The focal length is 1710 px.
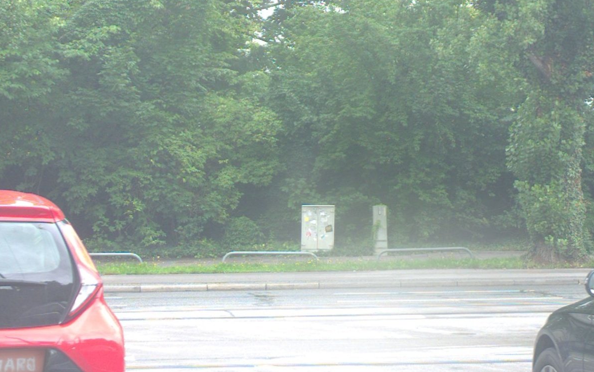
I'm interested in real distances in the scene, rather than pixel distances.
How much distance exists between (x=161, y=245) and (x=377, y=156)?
17.0ft

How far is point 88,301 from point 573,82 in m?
23.9

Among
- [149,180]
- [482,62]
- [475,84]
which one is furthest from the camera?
[149,180]

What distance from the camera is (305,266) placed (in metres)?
31.9

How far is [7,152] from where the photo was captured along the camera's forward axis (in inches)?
1467

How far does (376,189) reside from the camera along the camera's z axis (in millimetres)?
40440

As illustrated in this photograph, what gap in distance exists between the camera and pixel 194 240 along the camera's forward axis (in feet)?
127

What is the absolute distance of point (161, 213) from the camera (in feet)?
125

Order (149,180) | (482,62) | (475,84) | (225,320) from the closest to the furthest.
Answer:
(225,320), (482,62), (475,84), (149,180)

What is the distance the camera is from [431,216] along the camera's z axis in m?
38.2

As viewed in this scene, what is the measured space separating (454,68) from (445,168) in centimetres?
221

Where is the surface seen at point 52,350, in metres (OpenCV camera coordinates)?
(-1.24, 0.82, 8.64)

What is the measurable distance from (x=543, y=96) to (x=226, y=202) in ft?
24.3

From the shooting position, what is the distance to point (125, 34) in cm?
3734

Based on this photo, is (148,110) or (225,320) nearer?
(225,320)

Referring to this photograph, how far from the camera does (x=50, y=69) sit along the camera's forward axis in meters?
35.8

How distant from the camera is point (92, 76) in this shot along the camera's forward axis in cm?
3728

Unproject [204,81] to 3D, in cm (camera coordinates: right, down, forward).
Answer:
(-208, -233, 3865)

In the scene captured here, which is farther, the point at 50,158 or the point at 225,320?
the point at 50,158

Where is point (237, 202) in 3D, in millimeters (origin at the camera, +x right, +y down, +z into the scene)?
(-1330, 355, 38243)

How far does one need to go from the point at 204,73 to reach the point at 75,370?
96.3ft

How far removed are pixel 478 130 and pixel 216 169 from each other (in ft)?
19.2

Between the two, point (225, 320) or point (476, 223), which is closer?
point (225, 320)
